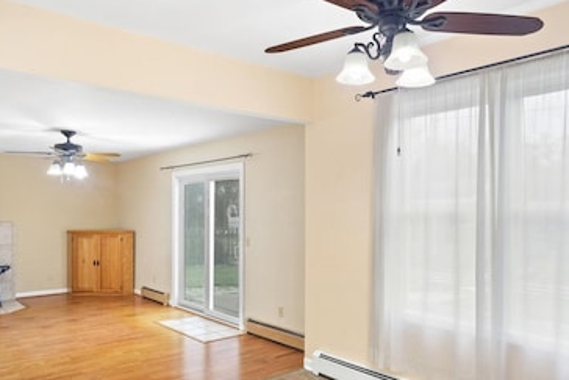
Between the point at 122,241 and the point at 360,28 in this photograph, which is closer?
the point at 360,28

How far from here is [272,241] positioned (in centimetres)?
540

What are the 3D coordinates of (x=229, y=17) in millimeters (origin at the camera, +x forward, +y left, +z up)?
(2909, 338, 1046)

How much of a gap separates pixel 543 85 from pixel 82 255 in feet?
24.8

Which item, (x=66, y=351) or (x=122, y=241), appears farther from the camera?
(x=122, y=241)

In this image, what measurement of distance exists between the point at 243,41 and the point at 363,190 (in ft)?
4.78

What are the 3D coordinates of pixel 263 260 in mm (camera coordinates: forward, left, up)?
(5511, 249, -842)

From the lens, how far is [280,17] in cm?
289

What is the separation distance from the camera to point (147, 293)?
768 cm

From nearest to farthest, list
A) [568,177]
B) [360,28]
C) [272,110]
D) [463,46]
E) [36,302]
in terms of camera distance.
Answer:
[360,28], [568,177], [463,46], [272,110], [36,302]

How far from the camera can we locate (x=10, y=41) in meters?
2.69

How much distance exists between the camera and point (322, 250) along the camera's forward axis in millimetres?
4106

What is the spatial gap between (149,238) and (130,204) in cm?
97

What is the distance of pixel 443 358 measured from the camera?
3.10 m

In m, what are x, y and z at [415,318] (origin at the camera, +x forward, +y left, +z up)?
(3.28, -0.93, -0.92)

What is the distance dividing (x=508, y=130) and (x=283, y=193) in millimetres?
2821

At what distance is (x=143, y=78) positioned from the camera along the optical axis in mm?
3193

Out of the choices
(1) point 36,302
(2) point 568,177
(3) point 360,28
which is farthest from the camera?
(1) point 36,302

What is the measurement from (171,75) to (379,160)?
1.63m

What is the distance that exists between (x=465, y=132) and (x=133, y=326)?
15.3 ft

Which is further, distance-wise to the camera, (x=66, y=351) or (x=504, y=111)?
(x=66, y=351)

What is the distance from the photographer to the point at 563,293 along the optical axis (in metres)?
2.55

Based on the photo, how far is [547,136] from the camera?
2653mm
